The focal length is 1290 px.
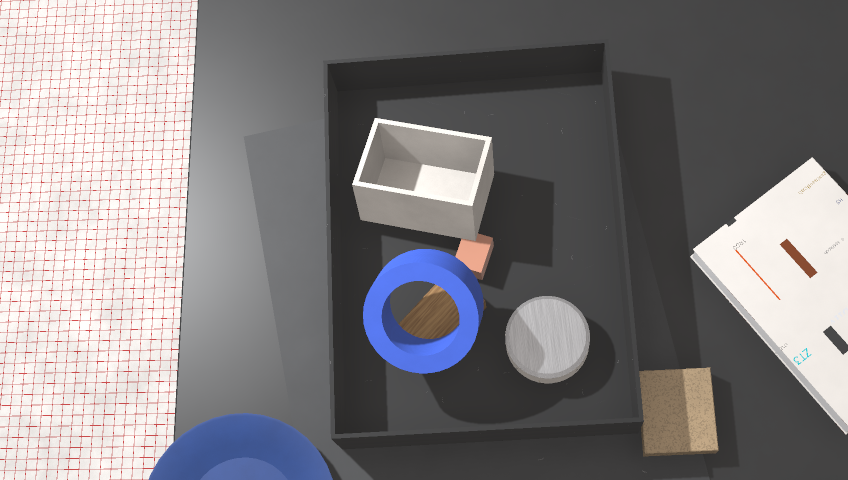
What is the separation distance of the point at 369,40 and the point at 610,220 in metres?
0.34

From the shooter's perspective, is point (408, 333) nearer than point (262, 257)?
Yes

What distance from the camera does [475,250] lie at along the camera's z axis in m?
1.33

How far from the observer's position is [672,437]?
1266 mm

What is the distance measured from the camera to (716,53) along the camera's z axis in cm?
140.7

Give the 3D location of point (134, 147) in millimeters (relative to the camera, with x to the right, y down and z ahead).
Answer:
(-485, -155, 2154)

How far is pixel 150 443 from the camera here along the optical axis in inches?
78.91

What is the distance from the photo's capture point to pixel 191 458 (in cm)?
131.2

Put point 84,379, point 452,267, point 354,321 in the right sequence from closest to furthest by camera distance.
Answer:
point 452,267, point 354,321, point 84,379

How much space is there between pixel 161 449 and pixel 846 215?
1.14 m

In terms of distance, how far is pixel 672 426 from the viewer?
1269 millimetres

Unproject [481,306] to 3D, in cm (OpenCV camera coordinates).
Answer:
(5.6, 6.5, 125.6)

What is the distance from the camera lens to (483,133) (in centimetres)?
139.8

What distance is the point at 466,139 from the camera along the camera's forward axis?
131.7 cm

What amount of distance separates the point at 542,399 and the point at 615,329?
0.344 ft

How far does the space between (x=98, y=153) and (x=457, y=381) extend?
3.473ft

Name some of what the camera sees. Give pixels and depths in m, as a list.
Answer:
- block (476, 254): 1.328 m

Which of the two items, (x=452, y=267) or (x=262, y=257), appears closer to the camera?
(x=452, y=267)
